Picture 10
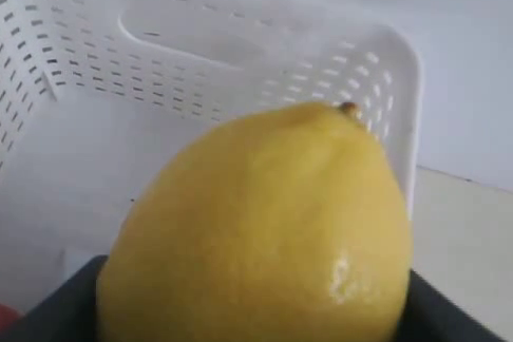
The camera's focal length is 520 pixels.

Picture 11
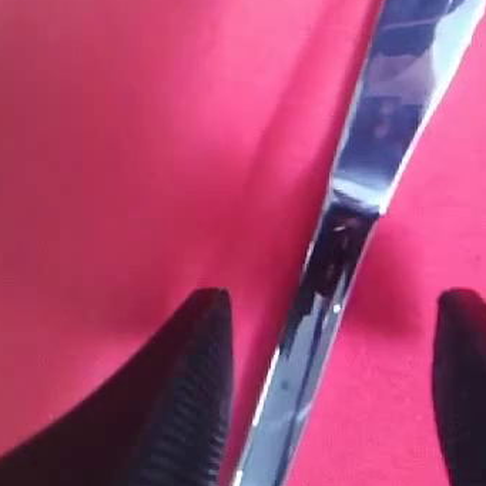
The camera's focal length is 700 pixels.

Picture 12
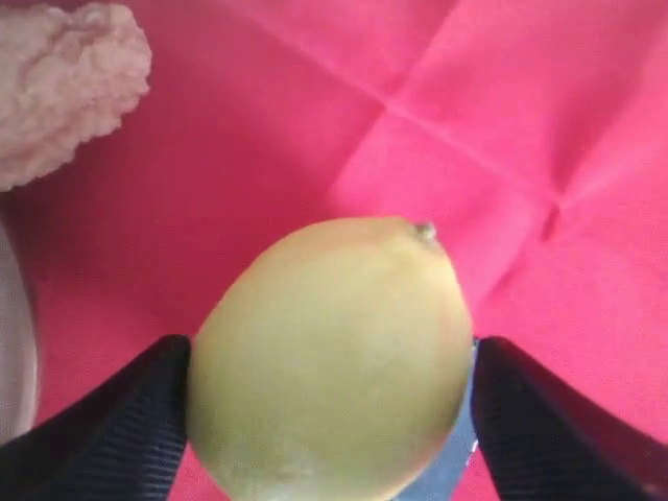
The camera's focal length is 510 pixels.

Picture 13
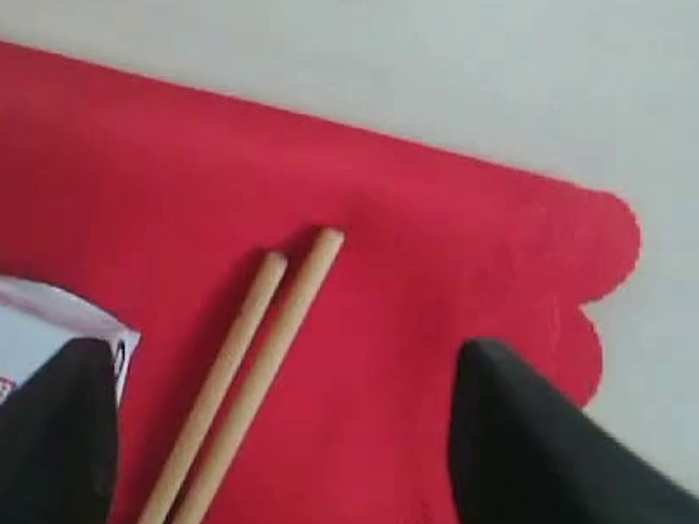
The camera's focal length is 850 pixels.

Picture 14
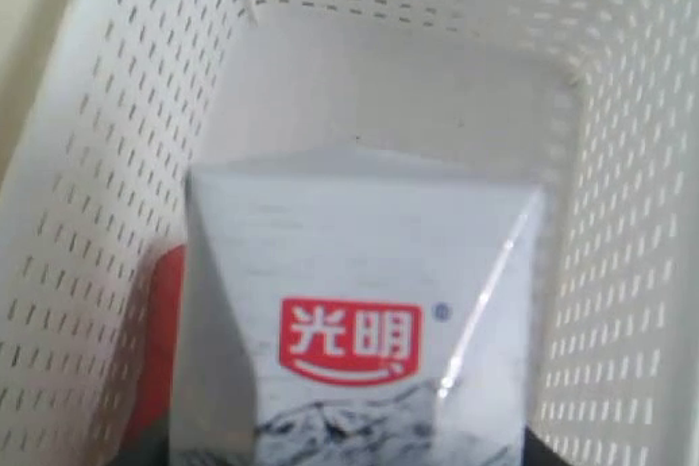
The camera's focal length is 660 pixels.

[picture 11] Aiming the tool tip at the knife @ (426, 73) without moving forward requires 0.02 m to the right and 0.04 m up.
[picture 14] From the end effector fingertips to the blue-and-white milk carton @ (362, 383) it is 0.05 m.
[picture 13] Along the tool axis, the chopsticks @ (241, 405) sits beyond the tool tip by 0.10 m.
